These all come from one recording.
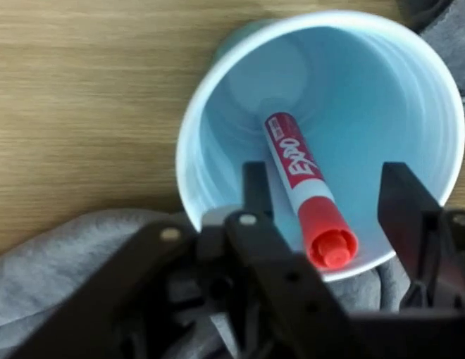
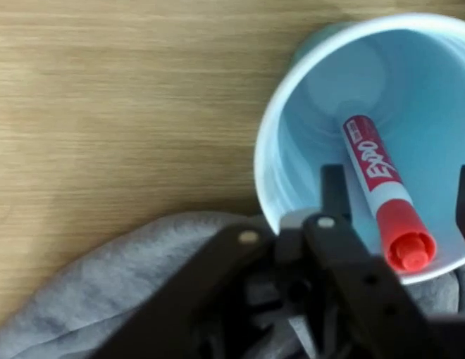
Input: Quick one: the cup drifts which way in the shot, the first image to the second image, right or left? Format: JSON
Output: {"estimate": "right"}
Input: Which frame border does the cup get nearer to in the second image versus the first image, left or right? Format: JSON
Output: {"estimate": "right"}
